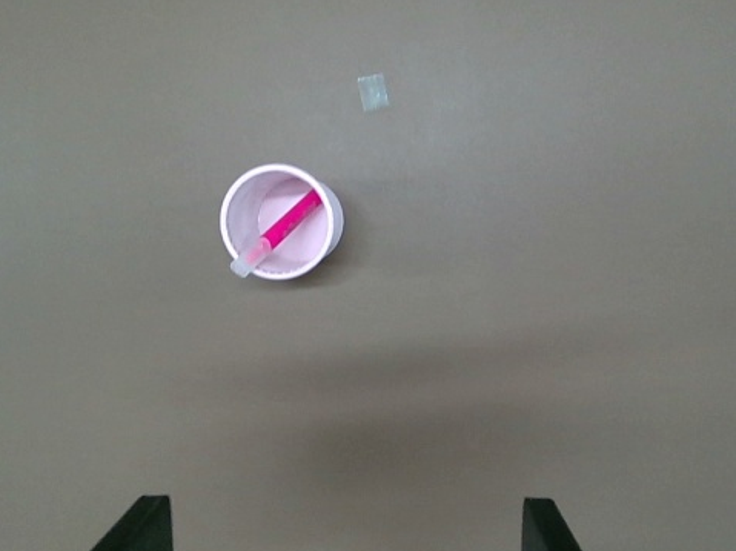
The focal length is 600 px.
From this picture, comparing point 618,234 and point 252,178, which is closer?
point 252,178

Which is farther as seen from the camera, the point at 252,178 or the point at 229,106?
the point at 229,106

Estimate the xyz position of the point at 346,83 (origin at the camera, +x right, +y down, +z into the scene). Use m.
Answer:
(-0.019, -0.176, 0.549)

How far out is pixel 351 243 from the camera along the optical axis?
566 mm

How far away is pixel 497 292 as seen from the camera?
0.561 m

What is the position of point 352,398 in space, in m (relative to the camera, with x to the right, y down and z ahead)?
(-0.015, 0.120, 0.582)

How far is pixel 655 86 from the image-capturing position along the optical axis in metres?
0.531

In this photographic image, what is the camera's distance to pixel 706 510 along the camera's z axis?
0.571m

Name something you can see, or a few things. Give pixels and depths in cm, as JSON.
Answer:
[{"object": "small pale scrap", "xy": [372, 92], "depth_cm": 54.8}]

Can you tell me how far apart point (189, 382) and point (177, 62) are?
30.6 cm

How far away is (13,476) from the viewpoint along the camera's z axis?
0.615 metres

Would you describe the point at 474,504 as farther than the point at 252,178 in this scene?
Yes

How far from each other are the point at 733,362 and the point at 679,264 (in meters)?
0.110

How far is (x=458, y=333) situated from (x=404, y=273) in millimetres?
77

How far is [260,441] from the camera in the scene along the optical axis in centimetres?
59.3

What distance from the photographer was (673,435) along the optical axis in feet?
1.854

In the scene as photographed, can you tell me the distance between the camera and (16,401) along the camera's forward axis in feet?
1.986

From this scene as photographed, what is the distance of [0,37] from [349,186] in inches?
13.89
